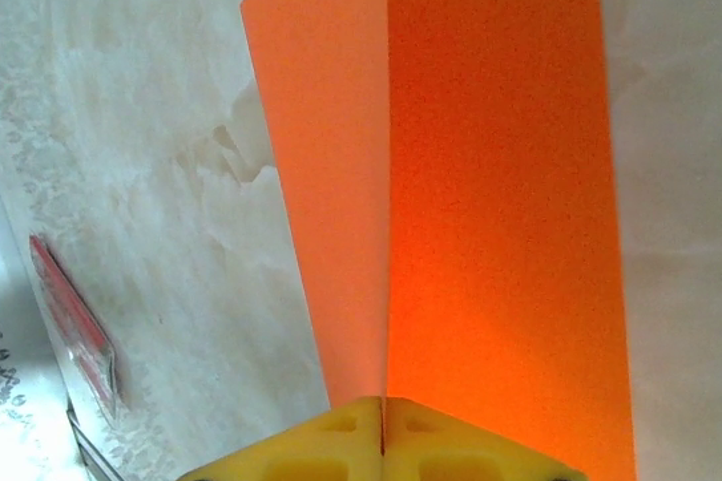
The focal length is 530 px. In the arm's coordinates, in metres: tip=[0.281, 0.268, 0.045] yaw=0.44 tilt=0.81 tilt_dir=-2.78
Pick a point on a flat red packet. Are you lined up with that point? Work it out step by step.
Flat red packet: at (79, 328)
Going straight down, the gripper lands at: (481, 353)
Error right in the picture ≈ -0.366 m
Error up in the picture ≈ -0.164 m (measured in the arm's xy plane; from this camera angle, the point appears above the landing spot)
Picture right, in the arm's axes = (cos(yaw), sin(yaw)) = (cos(0.44), sin(0.44)) = (0.905, 0.426)
Picture up, in the arm's axes = (-sin(yaw), cos(yaw)) = (-0.426, 0.905)
Move = error right × picture right + error up × picture up = -0.366 × (0.905, 0.426) + (-0.164) × (-0.426, 0.905) = (-0.261, -0.304) m
Target = tip + move = (0.281, 0.268) + (-0.261, -0.304) = (0.020, -0.036) m
Length of the move = √((-0.261)² + (-0.304)²) = 0.401 m
Lined up (within 0.02 m)? 0.401 ≥ 0.02, so no
